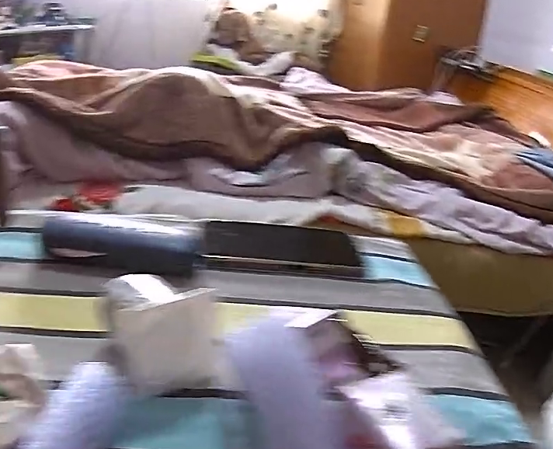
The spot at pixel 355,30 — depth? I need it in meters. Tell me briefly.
Roughly 2.495 m.
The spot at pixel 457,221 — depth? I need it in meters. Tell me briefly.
Roughly 0.980 m.
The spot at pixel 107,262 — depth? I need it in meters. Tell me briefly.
Roughly 0.382 m.
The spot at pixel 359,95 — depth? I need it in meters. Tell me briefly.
Roughly 1.846 m.
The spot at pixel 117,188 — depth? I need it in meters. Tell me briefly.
Roughly 0.846 m.
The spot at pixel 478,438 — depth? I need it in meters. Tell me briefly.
Roughly 0.267 m.
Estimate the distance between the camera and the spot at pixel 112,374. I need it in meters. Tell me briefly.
About 0.236 m.
